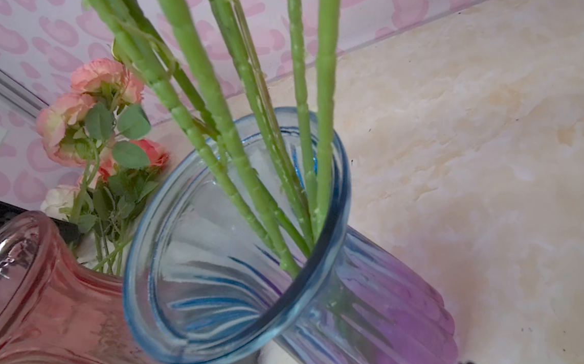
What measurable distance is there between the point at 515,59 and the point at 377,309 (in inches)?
13.72

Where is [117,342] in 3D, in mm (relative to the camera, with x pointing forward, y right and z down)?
(256, -119, 105)

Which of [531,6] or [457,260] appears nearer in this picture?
[457,260]

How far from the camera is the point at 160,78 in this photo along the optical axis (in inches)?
5.18

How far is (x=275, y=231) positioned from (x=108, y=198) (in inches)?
23.86

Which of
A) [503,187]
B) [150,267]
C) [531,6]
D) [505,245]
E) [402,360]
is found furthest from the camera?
[531,6]

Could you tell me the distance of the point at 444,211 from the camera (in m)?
0.318

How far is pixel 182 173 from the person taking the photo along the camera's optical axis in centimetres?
16.9

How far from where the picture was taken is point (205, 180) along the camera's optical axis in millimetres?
173

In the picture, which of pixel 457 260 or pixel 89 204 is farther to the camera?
pixel 89 204

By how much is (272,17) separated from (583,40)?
430 mm

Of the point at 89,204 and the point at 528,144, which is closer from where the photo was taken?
the point at 528,144

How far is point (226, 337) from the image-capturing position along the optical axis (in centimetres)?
10.8

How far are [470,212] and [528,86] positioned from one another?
0.155 meters

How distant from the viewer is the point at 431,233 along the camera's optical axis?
1.029 ft

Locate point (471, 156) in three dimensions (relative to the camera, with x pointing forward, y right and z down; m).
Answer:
(0.332, 0.186, -0.024)

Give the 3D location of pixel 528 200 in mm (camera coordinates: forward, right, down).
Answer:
(280, 211, 15)

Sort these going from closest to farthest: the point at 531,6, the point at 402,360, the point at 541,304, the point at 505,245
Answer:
the point at 402,360 → the point at 541,304 → the point at 505,245 → the point at 531,6

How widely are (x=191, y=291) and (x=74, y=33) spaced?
0.683m

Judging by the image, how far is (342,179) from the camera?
113mm

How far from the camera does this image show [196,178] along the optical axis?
0.172m

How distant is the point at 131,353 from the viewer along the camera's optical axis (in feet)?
0.860

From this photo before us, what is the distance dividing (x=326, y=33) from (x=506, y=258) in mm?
272
